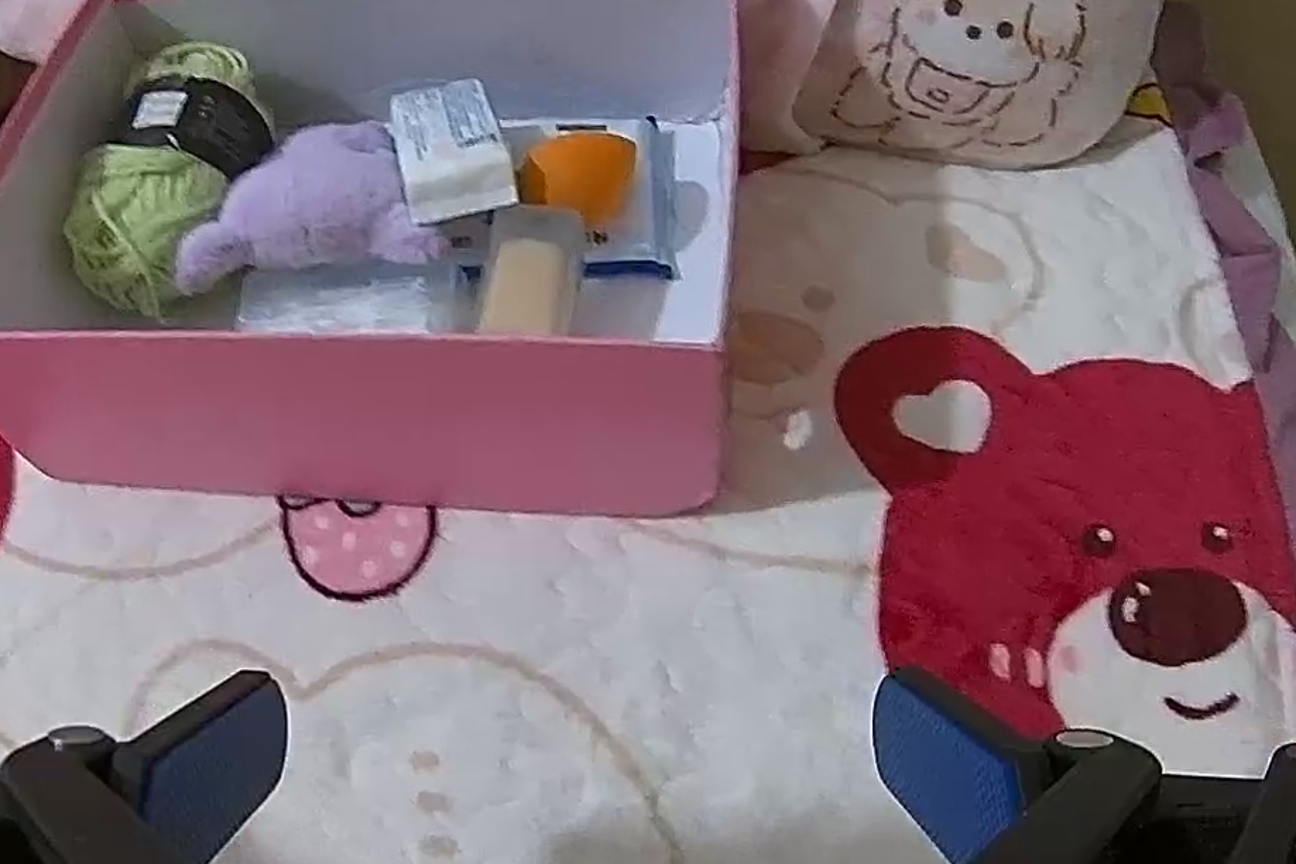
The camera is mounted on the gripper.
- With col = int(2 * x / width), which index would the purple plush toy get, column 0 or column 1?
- Column 0
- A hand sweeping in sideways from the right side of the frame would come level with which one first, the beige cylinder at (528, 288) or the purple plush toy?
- The beige cylinder
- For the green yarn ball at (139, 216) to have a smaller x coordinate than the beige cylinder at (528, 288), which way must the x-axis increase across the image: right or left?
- Right
